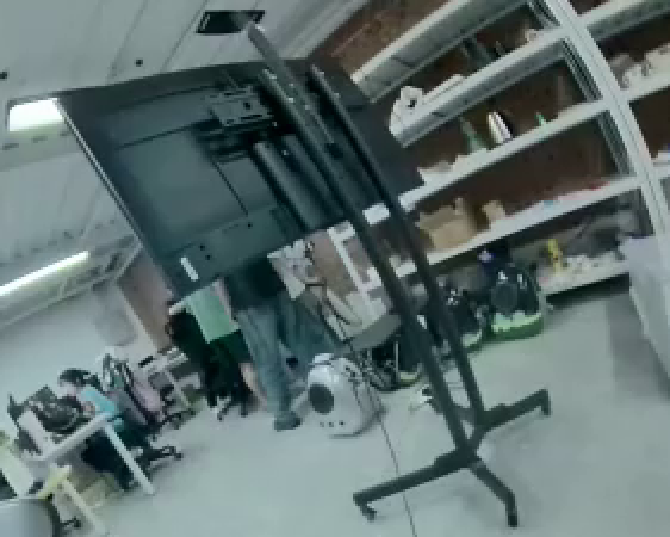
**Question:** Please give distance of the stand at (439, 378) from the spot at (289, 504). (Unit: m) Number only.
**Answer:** 0.95

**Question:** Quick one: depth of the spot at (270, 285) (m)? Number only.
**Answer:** 2.42

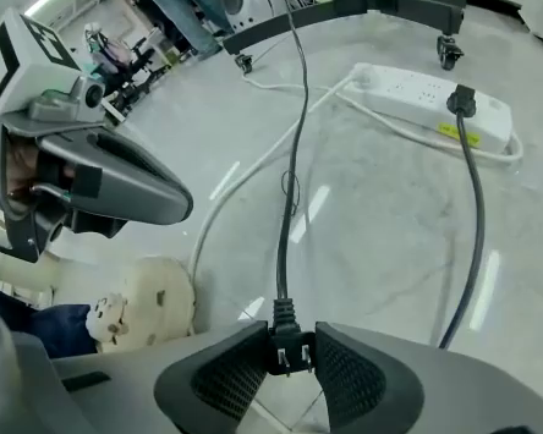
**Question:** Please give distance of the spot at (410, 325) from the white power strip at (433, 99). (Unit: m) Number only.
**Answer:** 0.24

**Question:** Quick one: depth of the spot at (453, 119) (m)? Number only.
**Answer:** 0.13

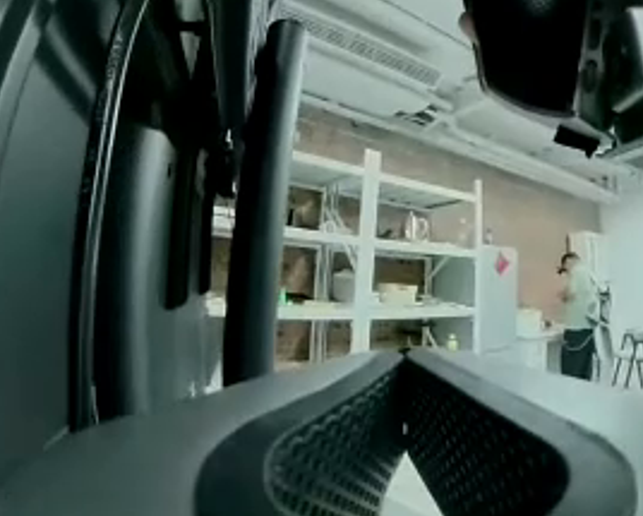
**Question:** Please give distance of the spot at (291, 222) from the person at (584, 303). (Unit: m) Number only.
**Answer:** 2.89

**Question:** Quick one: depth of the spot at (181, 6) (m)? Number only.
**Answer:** 0.31

